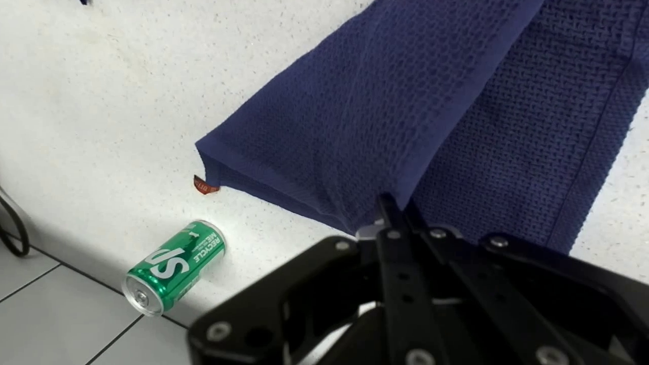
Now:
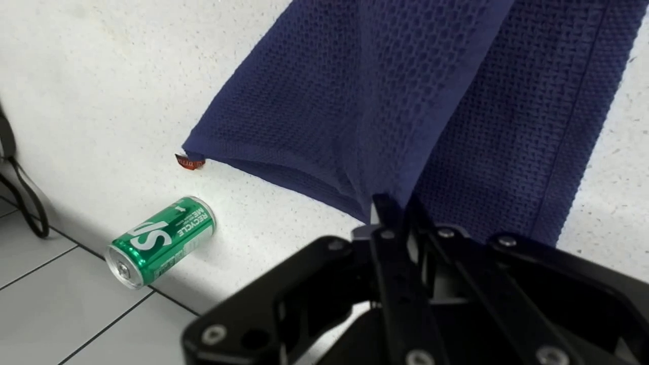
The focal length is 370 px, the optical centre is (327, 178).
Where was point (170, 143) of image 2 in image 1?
[182, 169]
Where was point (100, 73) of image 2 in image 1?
[109, 97]
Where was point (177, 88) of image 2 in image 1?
[196, 119]
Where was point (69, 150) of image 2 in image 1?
[61, 169]
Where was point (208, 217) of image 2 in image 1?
[220, 241]
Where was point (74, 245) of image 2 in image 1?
[56, 263]
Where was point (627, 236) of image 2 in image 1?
[618, 268]
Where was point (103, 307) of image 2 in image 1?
[96, 329]
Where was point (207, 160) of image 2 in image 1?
[222, 187]
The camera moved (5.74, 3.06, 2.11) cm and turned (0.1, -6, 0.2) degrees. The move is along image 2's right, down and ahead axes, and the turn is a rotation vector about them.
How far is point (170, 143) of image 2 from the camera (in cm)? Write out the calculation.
Same point in image 1: (182, 169)
Lens distortion: small
With the camera's turn undone = (182, 169) rotated by (-0.1, 6, -0.2) degrees = (225, 170)
Shift in x = 225 - 170 = 55 px
Pixels from centre = 225 - 327 = -102 px
Depth = (focal length * move right - pixels from centre * move ahead) / shift = (370 * 5.74 - (-102) * 2.11) / 55 = (2123.8 - (-215.22)) / 55 = 2339.02 / 55 = 42.5 cm
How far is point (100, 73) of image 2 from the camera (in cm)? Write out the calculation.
Same point in image 1: (109, 97)
Lens distortion: small
With the camera's turn undone = (109, 97) rotated by (-0.1, 6, -0.2) degrees = (158, 103)
Shift in x = 158 - 100 = 58 px
Pixels from centre = 158 - 327 = -169 px
Depth = (focal length * move right - pixels from centre * move ahead) / shift = (370 * 5.74 - (-169) * 2.11) / 58 = (2123.8 - (-356.59)) / 58 = 2480.39 / 58 = 42.8 cm
